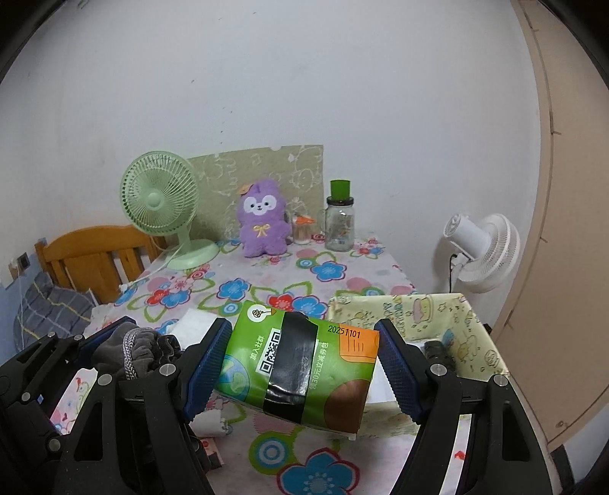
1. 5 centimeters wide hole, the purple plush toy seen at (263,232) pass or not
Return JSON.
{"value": false}
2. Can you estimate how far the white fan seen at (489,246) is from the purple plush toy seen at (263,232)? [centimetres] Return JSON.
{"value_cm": 71.1}
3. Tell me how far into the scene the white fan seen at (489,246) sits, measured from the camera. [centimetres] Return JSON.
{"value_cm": 58.2}
